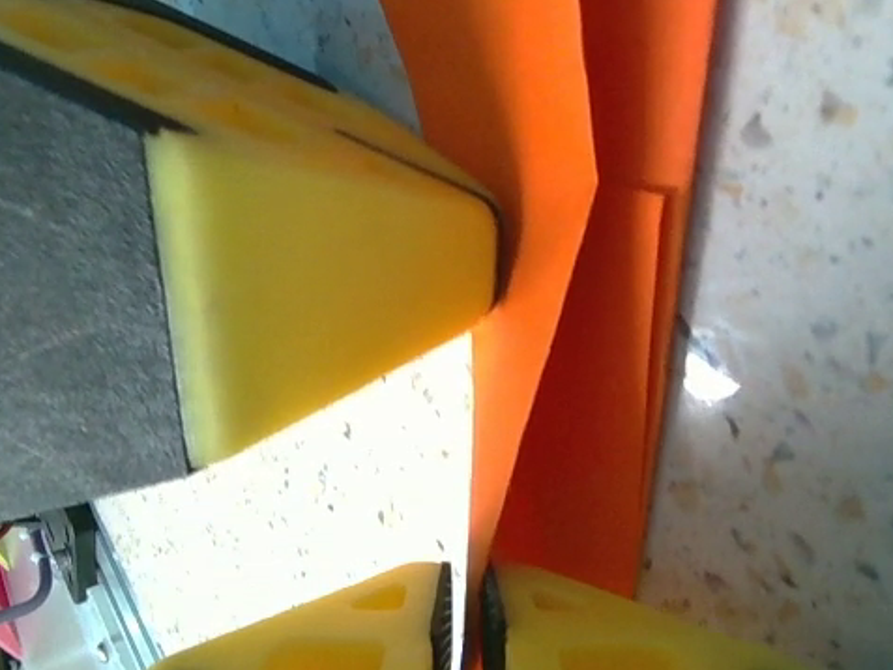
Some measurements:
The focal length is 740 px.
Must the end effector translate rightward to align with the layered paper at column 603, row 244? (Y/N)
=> Y
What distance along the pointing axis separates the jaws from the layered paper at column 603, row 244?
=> approx. 0.007 metres
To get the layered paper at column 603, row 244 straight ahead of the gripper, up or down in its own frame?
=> up
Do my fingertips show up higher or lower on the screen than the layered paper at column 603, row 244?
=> lower
